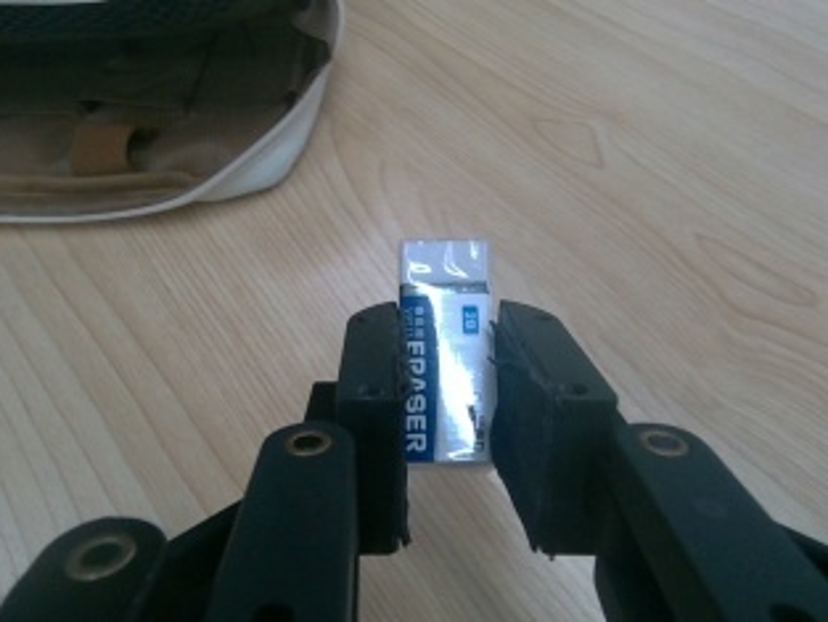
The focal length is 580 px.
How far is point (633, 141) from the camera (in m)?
0.194
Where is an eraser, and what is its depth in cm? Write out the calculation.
Position in the image: (445, 350)
Edge pixels: (447, 242), (447, 461)
Apparent size = 461 - 242 = 219 px
Physical size ≈ 3.5 cm
Depth = focal length × physical size / apparent size = 580 × 3.5 / 219 = 9.3 cm
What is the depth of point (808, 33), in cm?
20.6
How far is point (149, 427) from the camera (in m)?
0.169
